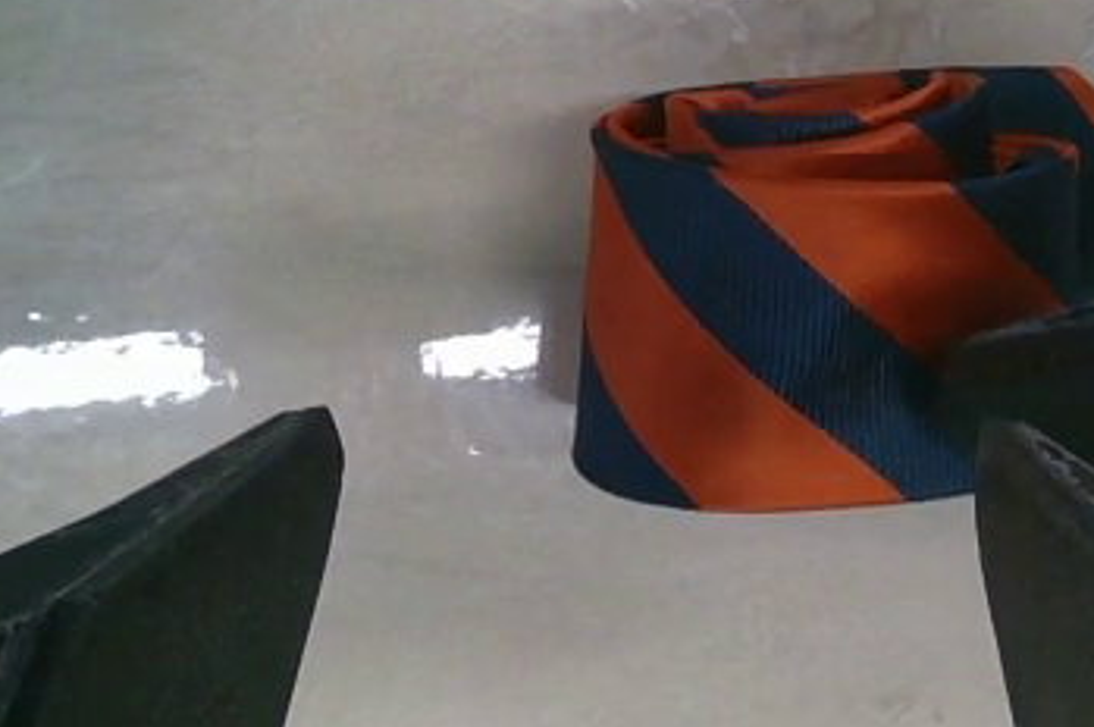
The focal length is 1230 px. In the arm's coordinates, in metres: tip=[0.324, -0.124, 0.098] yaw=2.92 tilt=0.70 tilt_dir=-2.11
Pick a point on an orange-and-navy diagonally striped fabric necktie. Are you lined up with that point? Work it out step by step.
Orange-and-navy diagonally striped fabric necktie: at (800, 242)
Going straight down, the gripper lands at: (575, 319)
Gap right in the image ~ 0.030 m
Gap up in the image ~ 0.017 m
Image right, in the arm's axes = (cos(yaw), sin(yaw)) = (cos(2.92), sin(2.92)) = (-0.976, 0.220)
Image up, in the arm's axes = (-sin(yaw), cos(yaw)) = (-0.220, -0.976)
Move = gap right * image right + gap up * image up = 0.030 * (-0.976, 0.220) + 0.017 * (-0.220, -0.976) = (-0.033, -0.010) m
Target = tip + move = (0.324, -0.124) + (-0.033, -0.010) = (0.291, -0.134) m
Distance to move = sqrt((-0.033)**2 + (-0.010)**2) = 0.034 m
Lined up (within 0.02 m)? 0.034 >= 0.02, so no
